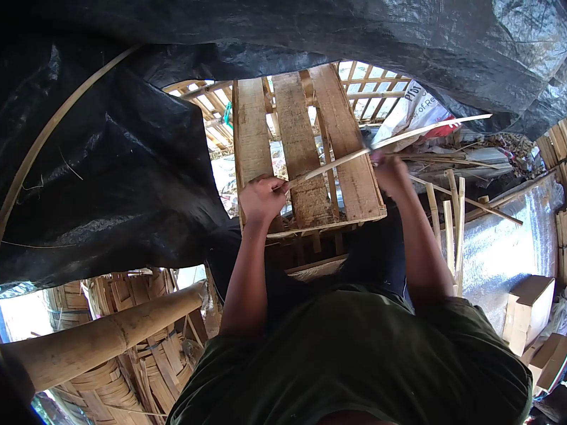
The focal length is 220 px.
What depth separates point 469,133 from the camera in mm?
1149

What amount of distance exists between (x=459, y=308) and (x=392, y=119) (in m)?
0.954

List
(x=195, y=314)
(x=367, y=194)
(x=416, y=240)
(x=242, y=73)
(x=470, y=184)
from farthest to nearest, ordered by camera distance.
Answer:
1. (x=470, y=184)
2. (x=195, y=314)
3. (x=242, y=73)
4. (x=367, y=194)
5. (x=416, y=240)

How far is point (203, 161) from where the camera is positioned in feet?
2.856

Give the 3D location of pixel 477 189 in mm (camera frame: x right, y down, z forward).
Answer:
(1413, -159, 1116)

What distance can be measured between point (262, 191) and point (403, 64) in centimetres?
43.9

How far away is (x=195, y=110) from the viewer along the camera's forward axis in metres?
0.706

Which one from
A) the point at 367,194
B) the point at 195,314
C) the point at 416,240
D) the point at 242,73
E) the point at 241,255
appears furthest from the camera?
the point at 195,314

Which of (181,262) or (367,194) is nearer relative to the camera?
(367,194)

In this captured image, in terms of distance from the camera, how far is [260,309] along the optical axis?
377 mm

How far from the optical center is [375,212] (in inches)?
18.98

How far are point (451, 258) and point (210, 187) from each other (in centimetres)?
102.6

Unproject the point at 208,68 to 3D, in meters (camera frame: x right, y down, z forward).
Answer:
(-0.250, -0.454, 0.554)

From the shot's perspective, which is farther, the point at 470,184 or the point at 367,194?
the point at 470,184

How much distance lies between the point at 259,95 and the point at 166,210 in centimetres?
44.8

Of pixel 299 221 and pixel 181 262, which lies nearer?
pixel 299 221

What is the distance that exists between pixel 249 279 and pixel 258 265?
0.114 ft

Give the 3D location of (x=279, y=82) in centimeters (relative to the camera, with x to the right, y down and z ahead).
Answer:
(-1.9, -39.0, 57.4)

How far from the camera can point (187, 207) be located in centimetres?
71.4

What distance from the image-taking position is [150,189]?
22.72 inches

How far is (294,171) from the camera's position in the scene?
526 mm

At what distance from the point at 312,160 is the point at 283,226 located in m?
0.180

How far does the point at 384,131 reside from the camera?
0.969 m
